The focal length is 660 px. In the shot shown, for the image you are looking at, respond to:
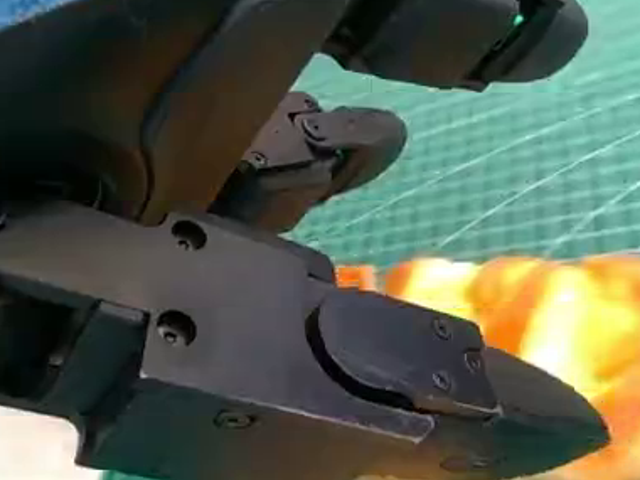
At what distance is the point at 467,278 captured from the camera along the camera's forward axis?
0.190 meters

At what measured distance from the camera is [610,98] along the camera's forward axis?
254 mm

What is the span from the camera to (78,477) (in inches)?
9.83

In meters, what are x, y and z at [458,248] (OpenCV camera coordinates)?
(0.050, 0.003, 0.238)

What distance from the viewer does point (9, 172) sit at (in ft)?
0.206

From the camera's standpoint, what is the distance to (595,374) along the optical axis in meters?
0.155

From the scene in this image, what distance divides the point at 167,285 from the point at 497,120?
231 millimetres

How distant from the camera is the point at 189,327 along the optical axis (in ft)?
0.229

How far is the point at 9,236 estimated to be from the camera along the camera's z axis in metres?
0.062

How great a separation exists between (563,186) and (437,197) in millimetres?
49

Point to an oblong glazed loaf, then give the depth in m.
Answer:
(558, 357), 0.156 m

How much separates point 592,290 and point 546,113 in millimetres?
118

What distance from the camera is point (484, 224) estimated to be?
0.240 metres

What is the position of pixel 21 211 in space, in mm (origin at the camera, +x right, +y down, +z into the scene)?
(-29, -3, 65)

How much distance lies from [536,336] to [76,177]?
0.407 ft
